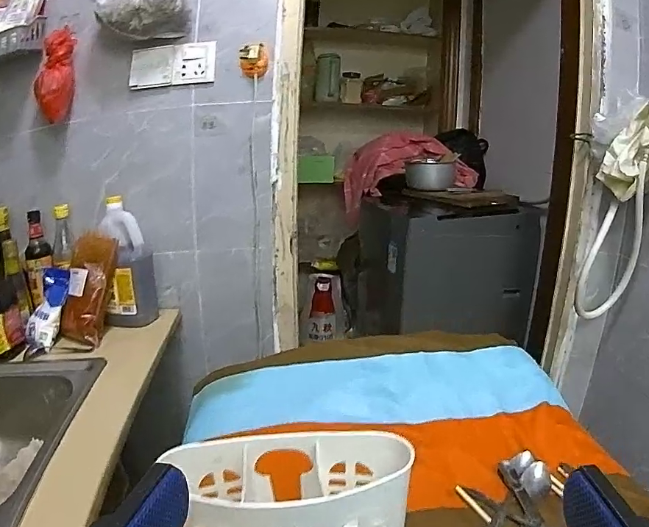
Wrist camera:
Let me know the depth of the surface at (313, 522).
roughly 0.262 meters
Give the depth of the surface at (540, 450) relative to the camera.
roughly 0.468 meters
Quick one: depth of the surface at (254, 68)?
roughly 0.814 meters
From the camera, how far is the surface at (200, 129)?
roughly 0.847 meters
